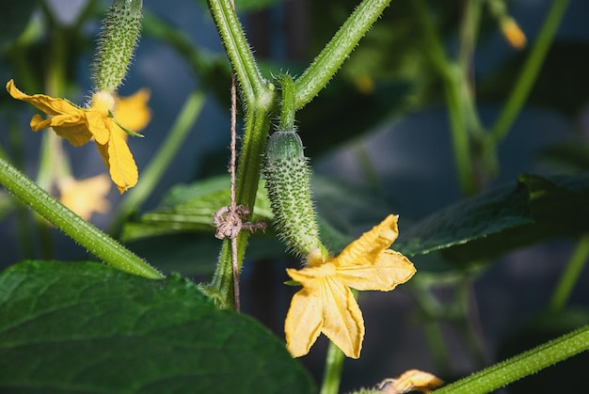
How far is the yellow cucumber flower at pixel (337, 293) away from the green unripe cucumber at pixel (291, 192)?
Looks like 3.3 cm.
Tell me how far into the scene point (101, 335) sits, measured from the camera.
Estimated at 28.2 cm.
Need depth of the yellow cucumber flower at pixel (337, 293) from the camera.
I'd estimate 31.7 cm.
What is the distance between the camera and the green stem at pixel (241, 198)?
Looks like 33.5 cm.
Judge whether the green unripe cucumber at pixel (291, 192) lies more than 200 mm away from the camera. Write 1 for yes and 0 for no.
1
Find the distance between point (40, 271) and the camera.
Close to 31.3 cm.
